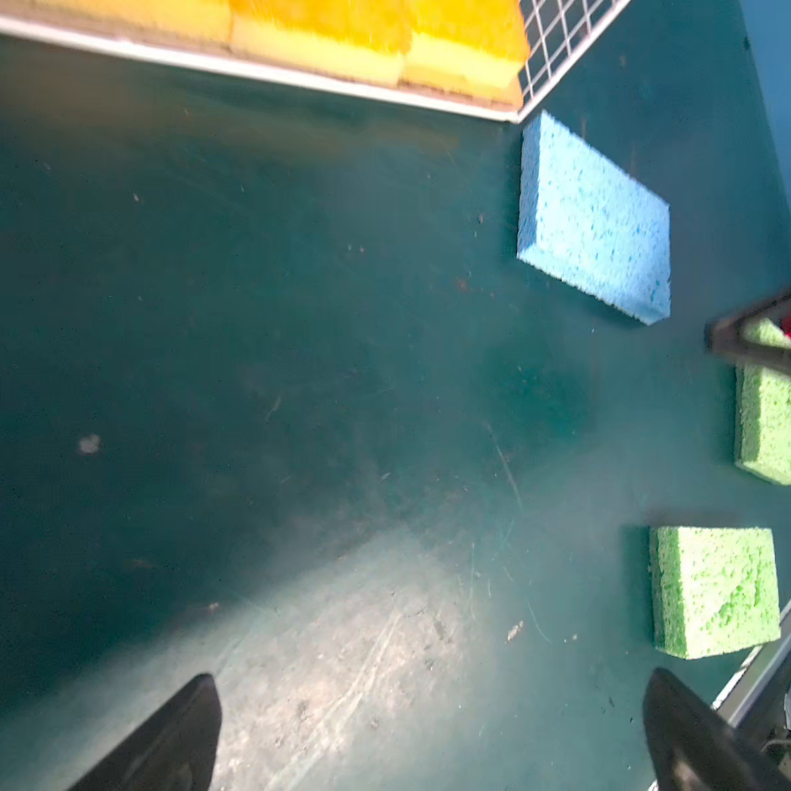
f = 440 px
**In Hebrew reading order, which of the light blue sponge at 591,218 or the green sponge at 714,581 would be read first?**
the green sponge

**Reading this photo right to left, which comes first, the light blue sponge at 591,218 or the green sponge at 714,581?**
the green sponge

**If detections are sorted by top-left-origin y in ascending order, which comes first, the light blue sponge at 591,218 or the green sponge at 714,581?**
the light blue sponge

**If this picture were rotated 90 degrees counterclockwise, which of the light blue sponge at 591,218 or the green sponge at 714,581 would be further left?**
the light blue sponge

